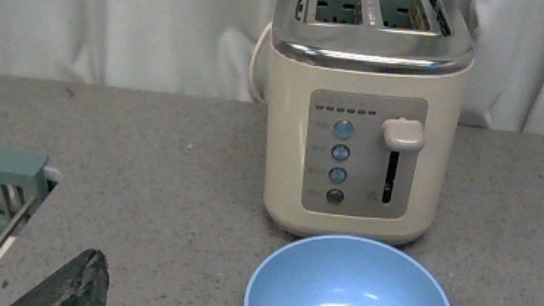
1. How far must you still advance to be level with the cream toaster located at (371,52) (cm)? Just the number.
31.1
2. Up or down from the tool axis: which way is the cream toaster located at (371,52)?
down
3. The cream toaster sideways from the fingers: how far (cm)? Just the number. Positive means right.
4.6
